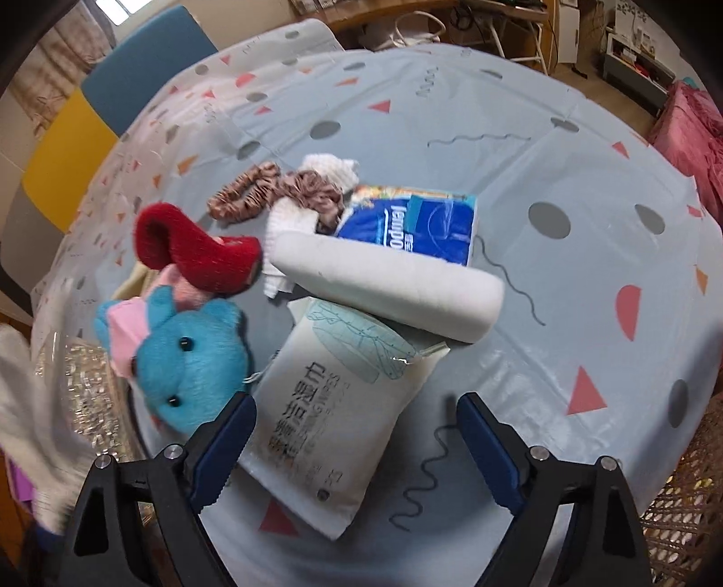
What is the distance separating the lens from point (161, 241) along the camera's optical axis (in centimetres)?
13.3

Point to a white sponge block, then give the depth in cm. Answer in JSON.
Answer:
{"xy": [389, 289], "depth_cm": 9.8}

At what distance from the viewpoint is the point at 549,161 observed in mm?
151

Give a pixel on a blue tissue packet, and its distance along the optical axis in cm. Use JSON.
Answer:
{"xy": [416, 226], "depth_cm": 13.4}

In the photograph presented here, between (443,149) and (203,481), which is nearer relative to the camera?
(203,481)

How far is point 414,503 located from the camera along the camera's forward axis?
0.115 meters

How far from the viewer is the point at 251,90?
0.967ft

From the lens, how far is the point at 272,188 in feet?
0.522

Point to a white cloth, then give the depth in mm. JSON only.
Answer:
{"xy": [335, 167], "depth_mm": 161}

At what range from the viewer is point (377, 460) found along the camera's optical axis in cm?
11.5

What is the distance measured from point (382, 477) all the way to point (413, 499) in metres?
0.020

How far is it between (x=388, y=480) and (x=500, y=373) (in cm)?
7.9

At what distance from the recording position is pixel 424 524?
10.9cm

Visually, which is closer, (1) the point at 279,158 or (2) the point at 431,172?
(2) the point at 431,172

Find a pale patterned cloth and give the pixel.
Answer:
(588, 190)

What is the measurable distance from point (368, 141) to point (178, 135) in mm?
277

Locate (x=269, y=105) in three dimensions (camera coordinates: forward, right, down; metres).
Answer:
(0.278, -0.114, -0.280)

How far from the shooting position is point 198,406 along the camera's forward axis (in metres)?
0.123

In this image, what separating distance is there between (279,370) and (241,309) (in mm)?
82

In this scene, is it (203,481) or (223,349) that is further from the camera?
(223,349)

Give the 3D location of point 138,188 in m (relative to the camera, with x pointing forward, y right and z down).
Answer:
(0.321, -0.360, -0.213)
